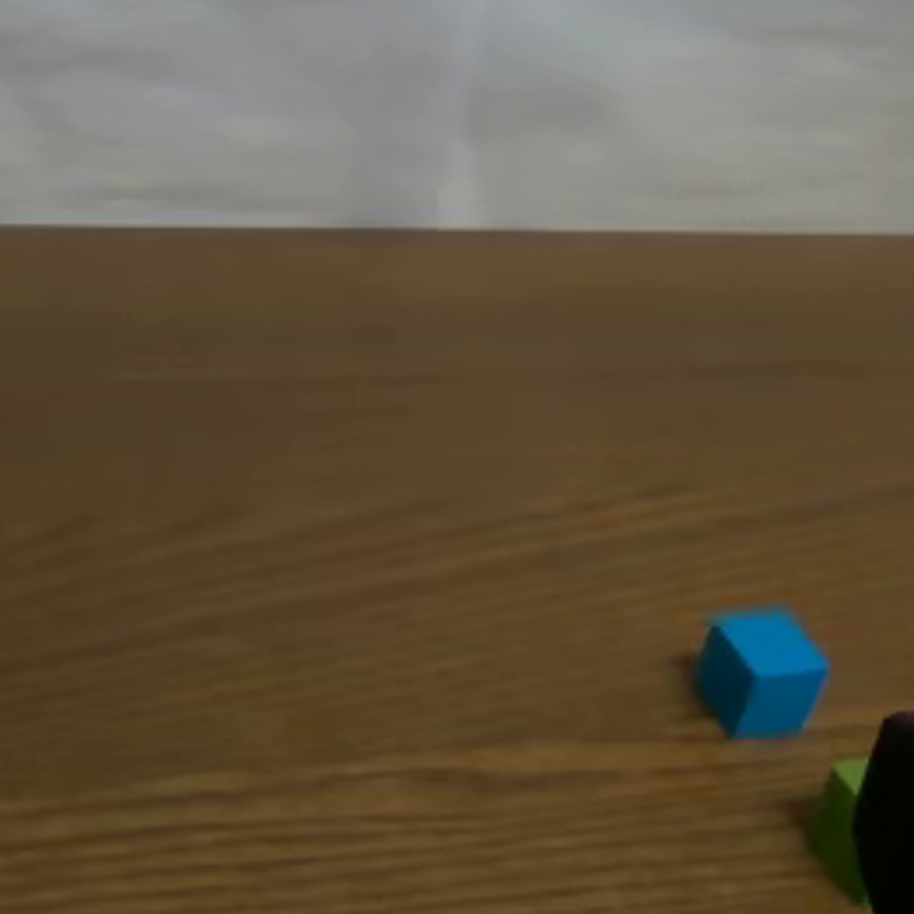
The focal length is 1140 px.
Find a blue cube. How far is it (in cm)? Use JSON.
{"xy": [765, 670], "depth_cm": 34.0}
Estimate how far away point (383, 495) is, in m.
0.441
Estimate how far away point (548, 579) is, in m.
0.408
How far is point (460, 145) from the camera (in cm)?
66.4
